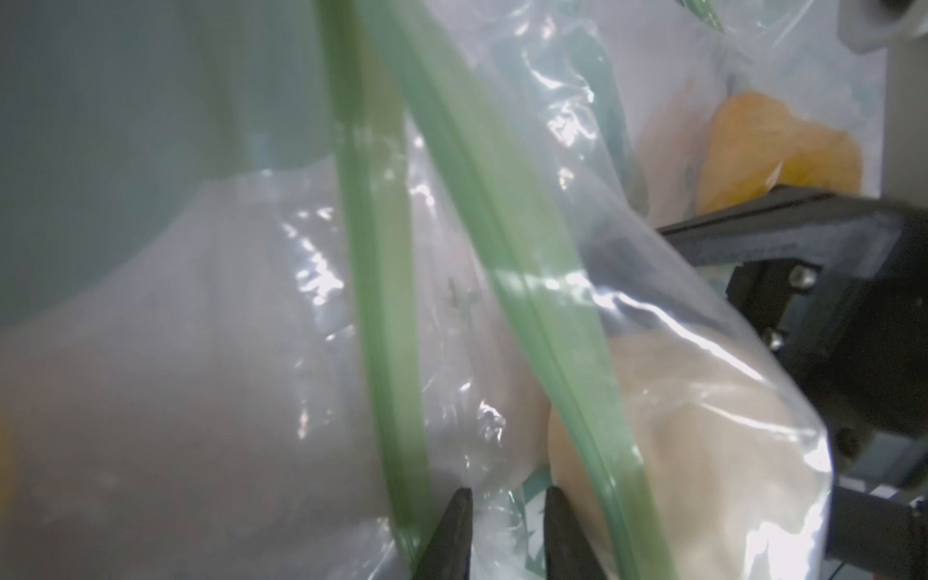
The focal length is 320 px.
If the end effector should aim straight at the pear located at column 704, row 426, what in-plane move is needed? Answer in a sentence.
=> You'd go 5.5 centimetres to the right and 2.6 centimetres up.
